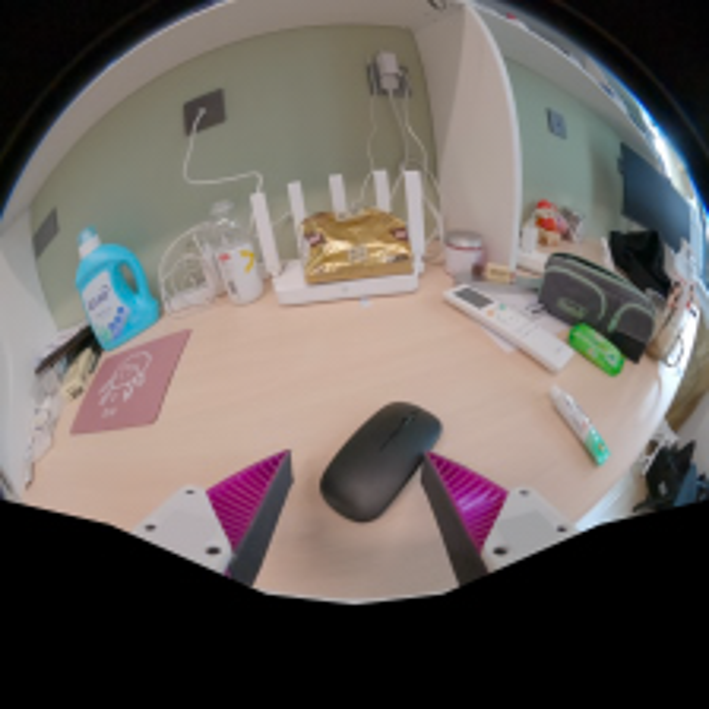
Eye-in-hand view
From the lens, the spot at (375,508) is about 16.5 centimeters away.
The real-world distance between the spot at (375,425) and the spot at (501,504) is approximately 12.0 centimeters.
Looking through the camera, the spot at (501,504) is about 9.0 centimeters away.
